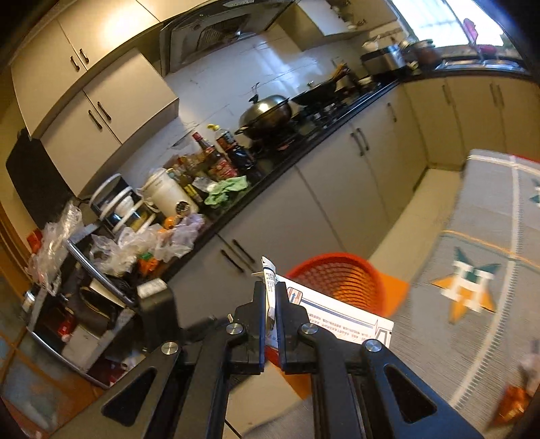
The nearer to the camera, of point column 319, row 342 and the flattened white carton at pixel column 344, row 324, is point column 319, row 342.
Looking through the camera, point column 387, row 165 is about 998 mm away.
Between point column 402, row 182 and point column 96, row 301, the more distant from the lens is point column 402, row 182.
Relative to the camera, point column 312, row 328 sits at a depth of 77 mm.
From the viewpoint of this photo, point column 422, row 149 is 1145 mm away.
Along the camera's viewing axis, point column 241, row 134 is 1080 mm out.
